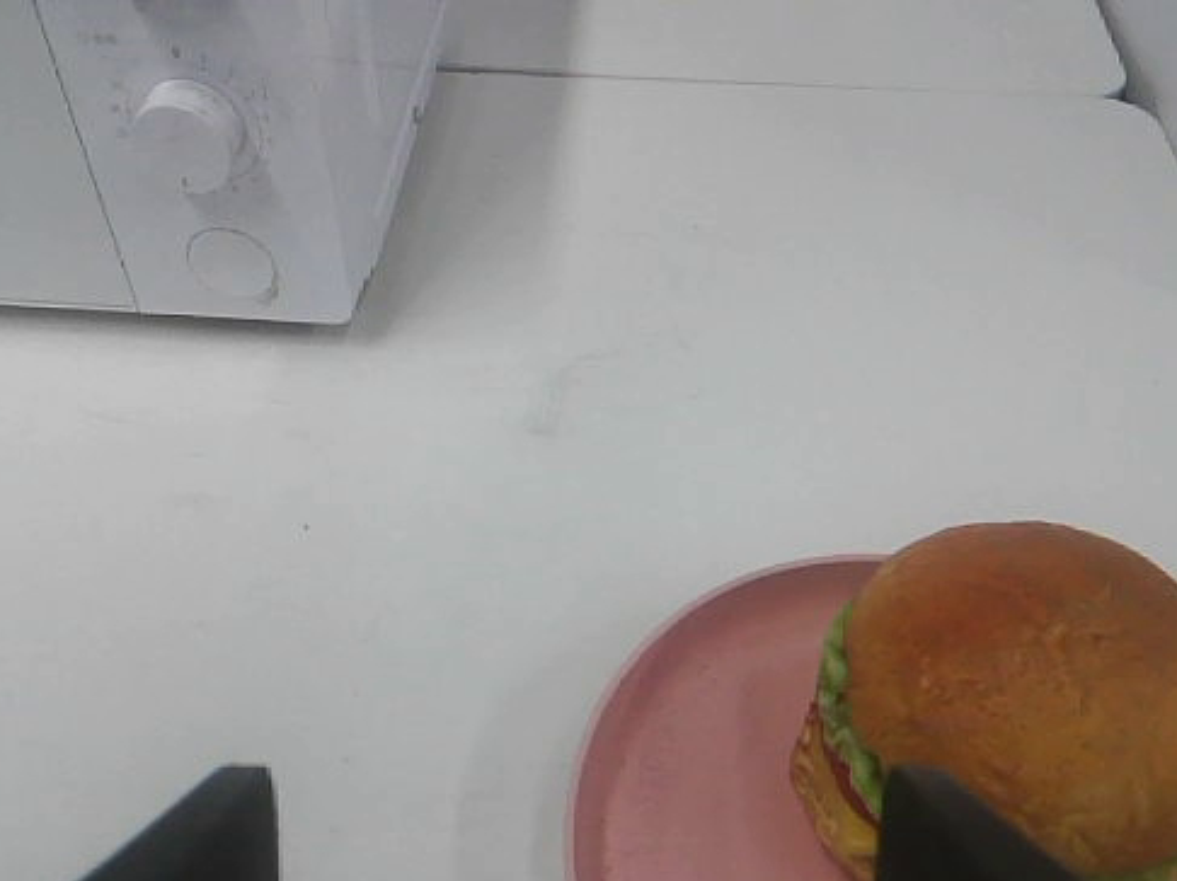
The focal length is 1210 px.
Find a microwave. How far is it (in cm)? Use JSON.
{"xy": [100, 156], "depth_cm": 46.2}
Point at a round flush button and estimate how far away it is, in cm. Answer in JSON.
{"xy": [228, 260], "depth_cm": 49.5}
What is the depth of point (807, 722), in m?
0.35
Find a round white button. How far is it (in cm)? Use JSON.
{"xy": [190, 134], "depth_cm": 43.4}
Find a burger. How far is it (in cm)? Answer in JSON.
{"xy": [1025, 659], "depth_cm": 29.1}
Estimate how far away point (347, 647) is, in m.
0.42
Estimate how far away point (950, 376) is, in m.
0.52
